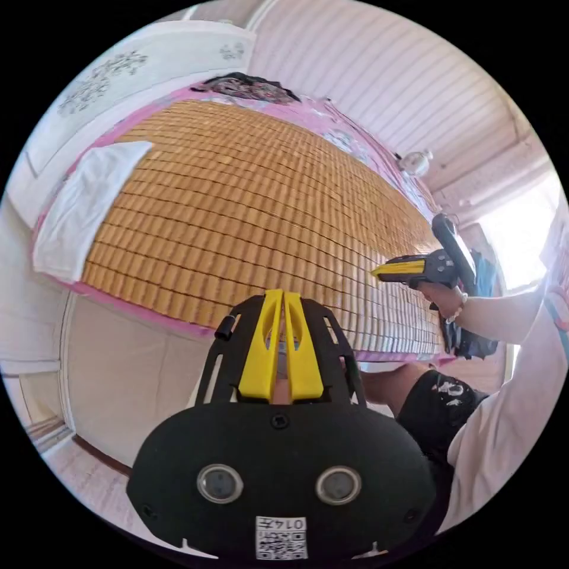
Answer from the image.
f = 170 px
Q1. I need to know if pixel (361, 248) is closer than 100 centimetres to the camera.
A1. Yes.

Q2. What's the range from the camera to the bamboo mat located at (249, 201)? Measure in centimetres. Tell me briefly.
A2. In camera coordinates, the bamboo mat located at (249, 201) has a depth of 36.5 centimetres.

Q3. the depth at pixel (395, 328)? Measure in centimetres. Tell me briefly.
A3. Pixel (395, 328) appears at a camera distance of 45.5 centimetres.

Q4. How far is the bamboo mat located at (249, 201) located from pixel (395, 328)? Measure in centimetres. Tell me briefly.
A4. The 3D distance between the bamboo mat located at (249, 201) and pixel (395, 328) comes to 55.6 centimetres.

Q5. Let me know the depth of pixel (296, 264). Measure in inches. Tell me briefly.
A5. Pixel (296, 264) sits 14.5 inches from the camera.

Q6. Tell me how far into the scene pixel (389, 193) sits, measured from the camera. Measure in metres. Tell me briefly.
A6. Pixel (389, 193) has a depth from the camera of 0.760 metres.

